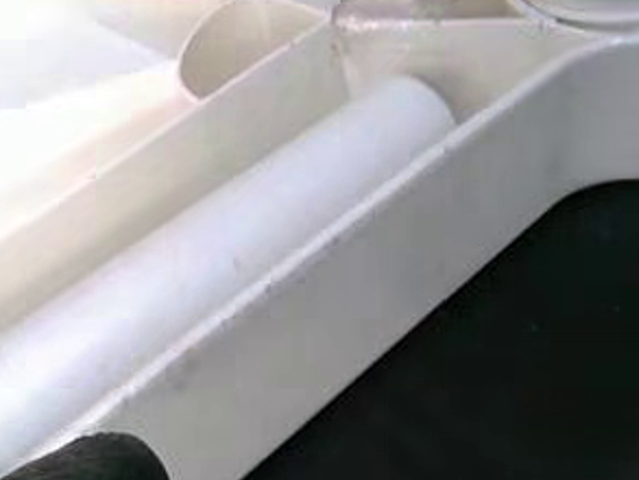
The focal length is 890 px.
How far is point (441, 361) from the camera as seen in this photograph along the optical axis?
0.626 ft

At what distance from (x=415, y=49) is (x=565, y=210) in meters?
0.052

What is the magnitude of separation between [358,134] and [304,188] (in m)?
0.019

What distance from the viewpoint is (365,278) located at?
0.173m

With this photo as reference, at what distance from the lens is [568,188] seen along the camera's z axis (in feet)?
0.689

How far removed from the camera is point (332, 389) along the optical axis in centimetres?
18.5

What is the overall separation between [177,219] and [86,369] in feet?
0.129

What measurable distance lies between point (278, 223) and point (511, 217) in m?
0.053

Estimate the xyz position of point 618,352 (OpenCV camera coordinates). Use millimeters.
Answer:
(63, 24, 184)

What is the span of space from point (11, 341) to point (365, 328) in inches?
2.67

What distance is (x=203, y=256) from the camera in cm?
18.0

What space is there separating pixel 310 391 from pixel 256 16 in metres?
0.111

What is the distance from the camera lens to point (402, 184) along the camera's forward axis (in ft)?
0.547

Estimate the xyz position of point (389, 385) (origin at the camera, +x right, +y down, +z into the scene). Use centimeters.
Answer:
(1.5, 3.1, 18.9)

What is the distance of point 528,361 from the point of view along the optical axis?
0.186 metres

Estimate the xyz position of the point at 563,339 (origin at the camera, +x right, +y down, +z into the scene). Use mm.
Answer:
(53, 21, 188)

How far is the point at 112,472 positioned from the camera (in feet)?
0.289

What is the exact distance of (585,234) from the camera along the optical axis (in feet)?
0.684
